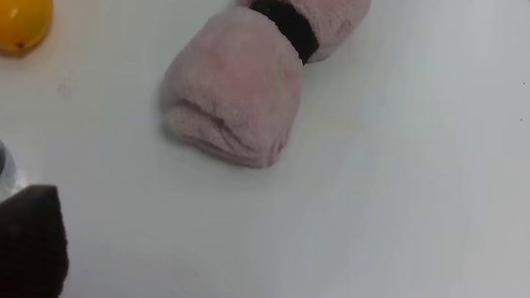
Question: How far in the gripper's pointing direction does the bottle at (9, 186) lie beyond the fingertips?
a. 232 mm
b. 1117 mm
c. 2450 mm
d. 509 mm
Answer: a. 232 mm

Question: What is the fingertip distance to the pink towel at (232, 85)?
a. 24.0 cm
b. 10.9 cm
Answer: a. 24.0 cm

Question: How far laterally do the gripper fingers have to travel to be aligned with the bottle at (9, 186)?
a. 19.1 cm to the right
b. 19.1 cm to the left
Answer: b. 19.1 cm to the left

